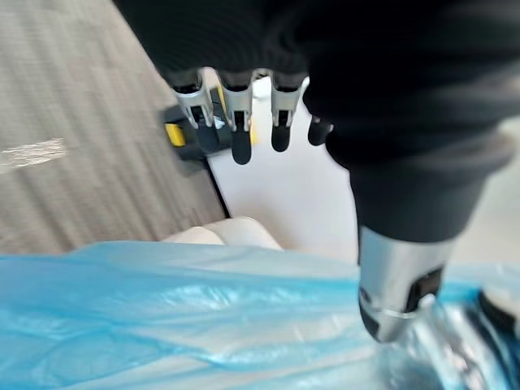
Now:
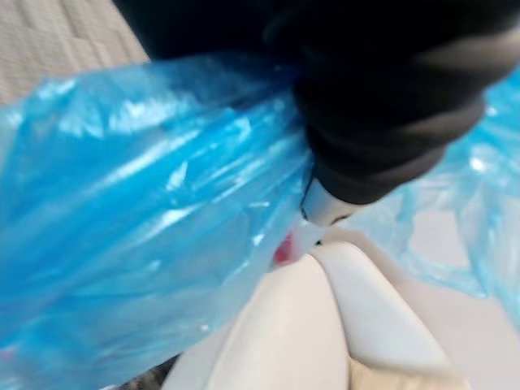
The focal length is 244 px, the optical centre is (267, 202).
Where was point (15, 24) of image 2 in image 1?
out of view
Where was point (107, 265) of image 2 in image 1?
out of view
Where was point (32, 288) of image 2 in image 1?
out of view
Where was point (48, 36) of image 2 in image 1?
out of view
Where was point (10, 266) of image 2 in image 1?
out of view
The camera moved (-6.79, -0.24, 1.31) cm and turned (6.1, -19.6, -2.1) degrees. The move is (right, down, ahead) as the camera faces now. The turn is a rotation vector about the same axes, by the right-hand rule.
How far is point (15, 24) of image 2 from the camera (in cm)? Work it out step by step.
In image 1: out of view, so can't triangulate
Estimated depth ~ 58.7 cm
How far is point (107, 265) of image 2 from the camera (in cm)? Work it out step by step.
In image 1: out of view, so can't triangulate
Estimated depth ~ 6.7 cm
